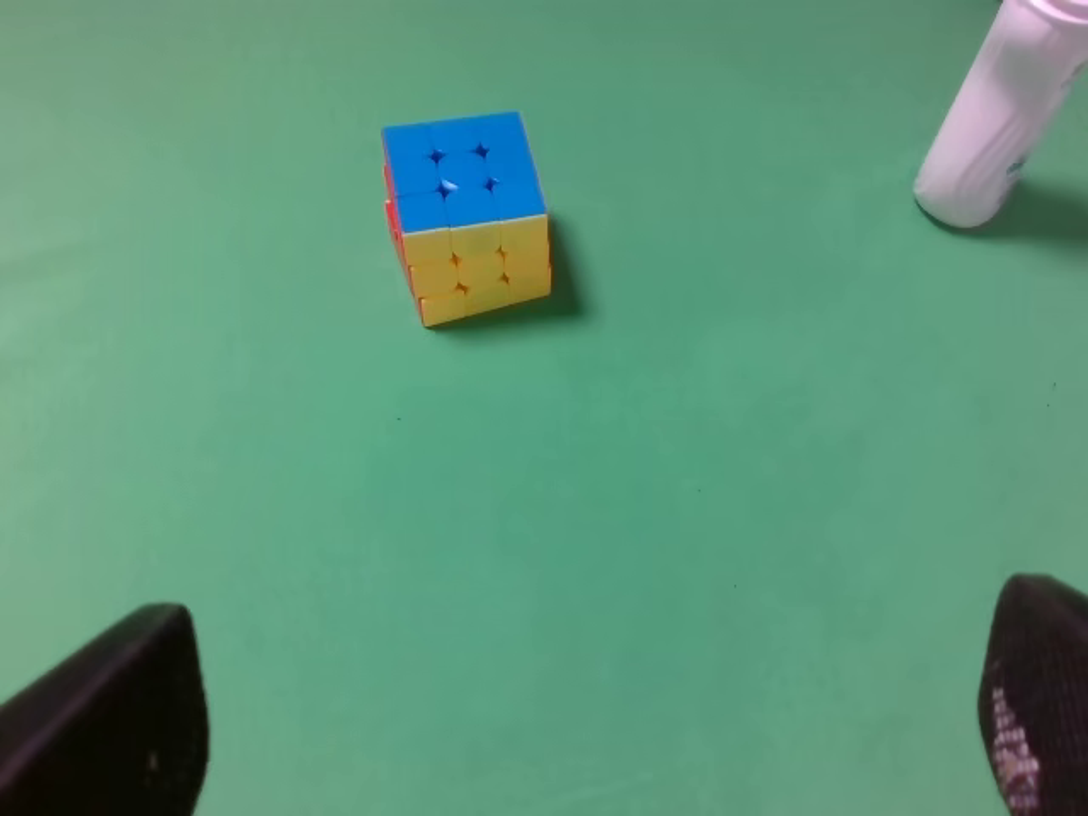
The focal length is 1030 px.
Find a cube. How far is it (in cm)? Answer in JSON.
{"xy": [466, 213], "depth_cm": 39.0}
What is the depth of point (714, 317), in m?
0.434
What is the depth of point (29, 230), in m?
0.452
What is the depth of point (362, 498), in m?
0.387
